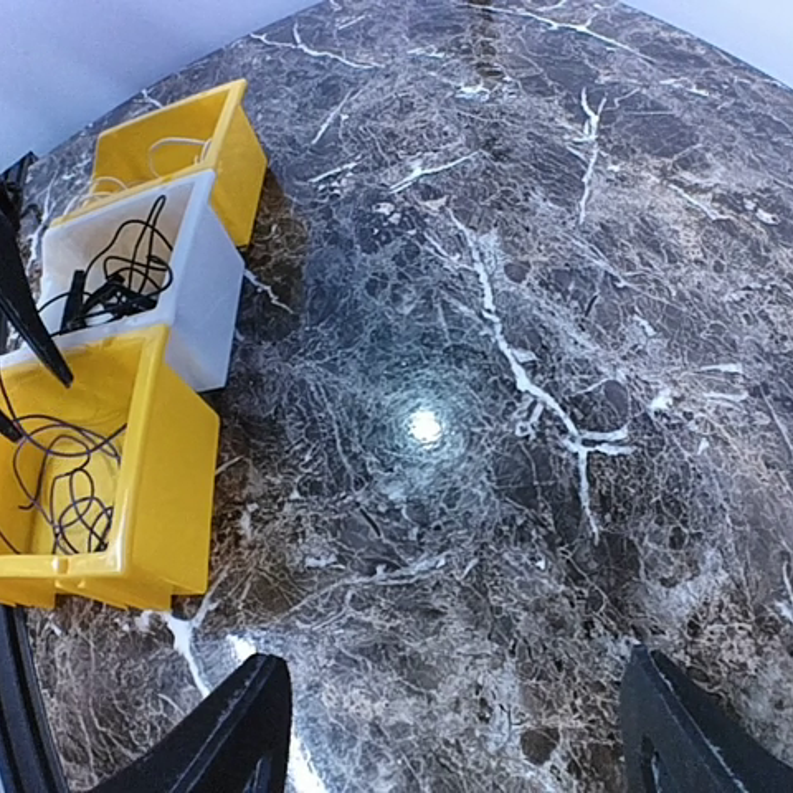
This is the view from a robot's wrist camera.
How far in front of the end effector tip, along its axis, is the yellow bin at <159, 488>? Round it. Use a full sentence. In the gripper's forward direction, the gap from the tips to the yellow bin at <159, 488> measures 5 inches.
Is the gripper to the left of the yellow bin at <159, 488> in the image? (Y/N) N
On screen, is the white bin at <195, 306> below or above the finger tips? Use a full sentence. In the 2D image, the white bin at <195, 306> is above the finger tips.
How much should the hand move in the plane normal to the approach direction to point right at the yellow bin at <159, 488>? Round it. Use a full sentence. The sideways and vertical offset from the gripper's axis to the yellow bin at <159, 488> is 5 inches to the left and 2 inches down.
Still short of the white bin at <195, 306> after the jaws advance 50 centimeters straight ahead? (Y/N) N
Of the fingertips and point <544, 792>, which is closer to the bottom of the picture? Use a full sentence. Point <544, 792> is closer to the bottom edge than the fingertips.
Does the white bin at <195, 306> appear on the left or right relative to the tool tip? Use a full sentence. To reach the white bin at <195, 306>, the hand has to go left.
